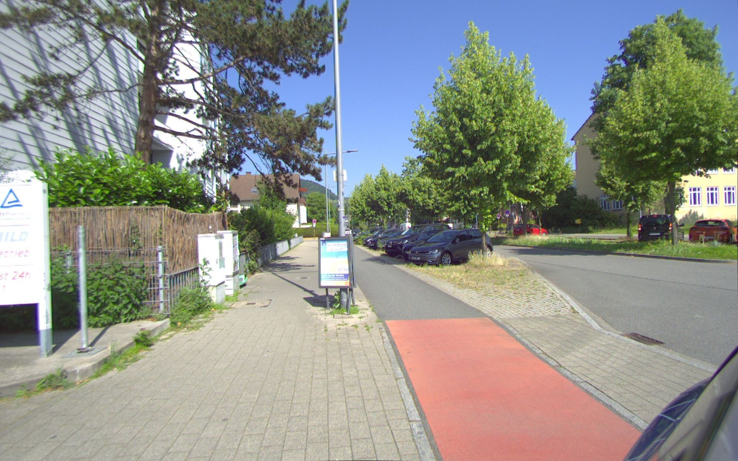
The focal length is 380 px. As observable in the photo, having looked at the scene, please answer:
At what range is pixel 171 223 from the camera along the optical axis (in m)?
6.27

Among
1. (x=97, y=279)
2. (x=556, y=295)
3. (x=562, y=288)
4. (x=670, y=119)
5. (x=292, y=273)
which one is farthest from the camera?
(x=670, y=119)

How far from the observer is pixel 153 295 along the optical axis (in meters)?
6.06

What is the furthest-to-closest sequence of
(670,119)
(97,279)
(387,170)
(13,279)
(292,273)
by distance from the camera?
1. (387,170)
2. (670,119)
3. (292,273)
4. (97,279)
5. (13,279)

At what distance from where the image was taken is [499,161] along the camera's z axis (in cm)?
1233

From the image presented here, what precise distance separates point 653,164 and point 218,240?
1677 cm

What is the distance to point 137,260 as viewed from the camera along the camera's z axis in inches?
236

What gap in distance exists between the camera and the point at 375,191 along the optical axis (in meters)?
35.0

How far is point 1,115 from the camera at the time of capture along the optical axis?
8894 millimetres

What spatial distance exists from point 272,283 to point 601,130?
14.8 m

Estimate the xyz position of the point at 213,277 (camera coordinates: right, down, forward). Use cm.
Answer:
(-291, 96, 741)

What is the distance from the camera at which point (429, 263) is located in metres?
15.1

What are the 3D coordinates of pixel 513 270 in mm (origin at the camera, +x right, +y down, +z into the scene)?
(4629, 1328, 11844)

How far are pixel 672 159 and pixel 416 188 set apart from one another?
12.9 m

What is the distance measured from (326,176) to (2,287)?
25.0m

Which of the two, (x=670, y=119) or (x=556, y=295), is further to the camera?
(x=670, y=119)

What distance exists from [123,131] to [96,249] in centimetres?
1231

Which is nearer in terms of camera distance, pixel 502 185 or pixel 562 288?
pixel 562 288

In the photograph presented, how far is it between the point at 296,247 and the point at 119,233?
26219mm

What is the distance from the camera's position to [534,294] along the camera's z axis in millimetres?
8253

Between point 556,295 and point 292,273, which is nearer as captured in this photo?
point 556,295

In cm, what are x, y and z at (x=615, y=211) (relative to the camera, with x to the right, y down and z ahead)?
(3074, -168, 4673)

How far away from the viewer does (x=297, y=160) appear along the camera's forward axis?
40.9 feet
